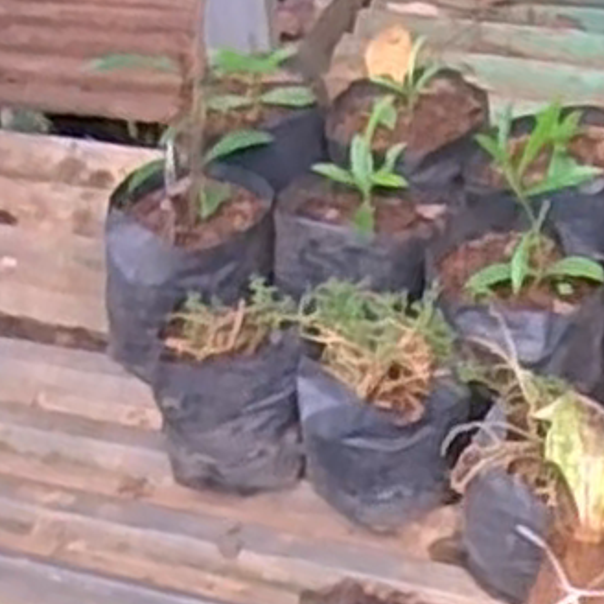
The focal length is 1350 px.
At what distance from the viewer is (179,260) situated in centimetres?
109.3

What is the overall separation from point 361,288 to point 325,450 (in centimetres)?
12.9

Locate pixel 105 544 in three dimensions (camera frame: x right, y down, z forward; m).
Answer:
(-0.151, 0.188, 1.059)

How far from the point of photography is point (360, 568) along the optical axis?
990mm

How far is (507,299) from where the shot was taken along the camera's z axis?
3.341ft

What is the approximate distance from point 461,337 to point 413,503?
0.129m

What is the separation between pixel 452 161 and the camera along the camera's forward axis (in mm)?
1173

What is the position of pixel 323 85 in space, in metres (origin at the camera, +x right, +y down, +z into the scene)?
(0.020, -0.197, 1.237)

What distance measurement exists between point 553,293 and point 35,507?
0.439 m

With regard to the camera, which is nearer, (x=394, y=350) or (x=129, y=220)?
(x=394, y=350)

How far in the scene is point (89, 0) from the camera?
176.3cm

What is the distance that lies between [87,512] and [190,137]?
319 mm

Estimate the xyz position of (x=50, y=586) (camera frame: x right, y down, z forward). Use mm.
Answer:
(-182, 207, 996)

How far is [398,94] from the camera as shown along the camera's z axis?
120.1 cm

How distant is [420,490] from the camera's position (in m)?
0.996

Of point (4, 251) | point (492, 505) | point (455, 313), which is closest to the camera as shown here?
point (492, 505)

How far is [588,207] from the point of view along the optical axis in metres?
1.073

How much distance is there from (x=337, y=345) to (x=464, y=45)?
25.97 inches

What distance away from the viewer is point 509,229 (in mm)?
1096

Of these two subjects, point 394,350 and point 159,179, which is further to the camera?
point 159,179

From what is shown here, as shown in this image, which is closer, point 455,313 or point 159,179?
point 455,313

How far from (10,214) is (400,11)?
527 mm

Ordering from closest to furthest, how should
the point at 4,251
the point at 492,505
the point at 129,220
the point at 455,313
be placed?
the point at 492,505, the point at 455,313, the point at 129,220, the point at 4,251
